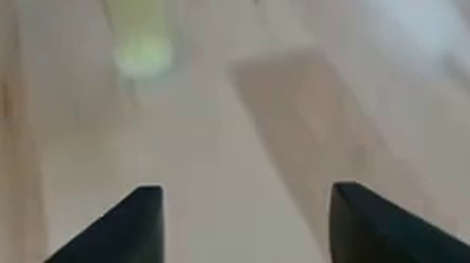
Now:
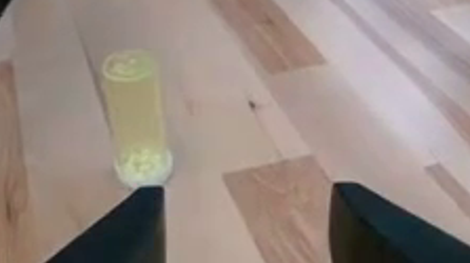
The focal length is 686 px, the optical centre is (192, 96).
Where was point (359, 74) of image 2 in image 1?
out of view
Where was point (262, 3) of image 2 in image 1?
out of view
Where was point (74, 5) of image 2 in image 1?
out of view
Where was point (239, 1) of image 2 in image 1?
out of view
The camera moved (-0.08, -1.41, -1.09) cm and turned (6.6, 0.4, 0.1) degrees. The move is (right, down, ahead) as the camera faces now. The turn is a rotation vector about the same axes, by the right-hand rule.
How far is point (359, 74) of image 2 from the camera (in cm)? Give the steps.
Match in image 1: out of view, so can't triangulate
Estimated depth ~ 38.3 cm
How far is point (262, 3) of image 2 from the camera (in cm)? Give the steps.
Match in image 1: out of view, so can't triangulate
Estimated depth ~ 46.6 cm
